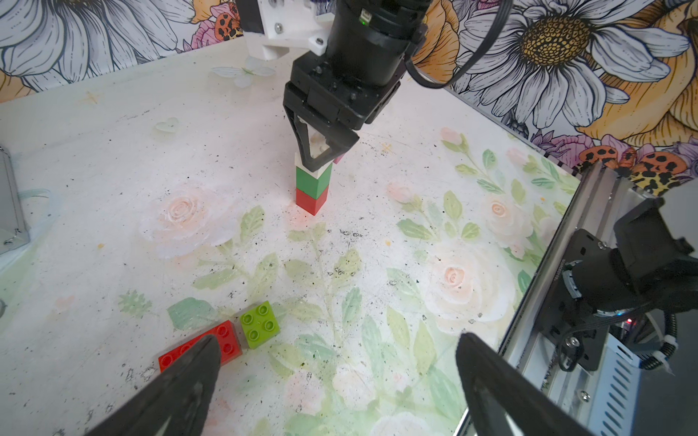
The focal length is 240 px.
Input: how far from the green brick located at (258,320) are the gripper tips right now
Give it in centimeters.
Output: The green brick located at (258,320) is 17.8 centimetres away.
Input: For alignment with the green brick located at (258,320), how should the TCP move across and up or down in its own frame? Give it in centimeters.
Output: To center the green brick located at (258,320) on the tool axis, the gripper moves 8.3 centimetres to the left and 11.3 centimetres down.
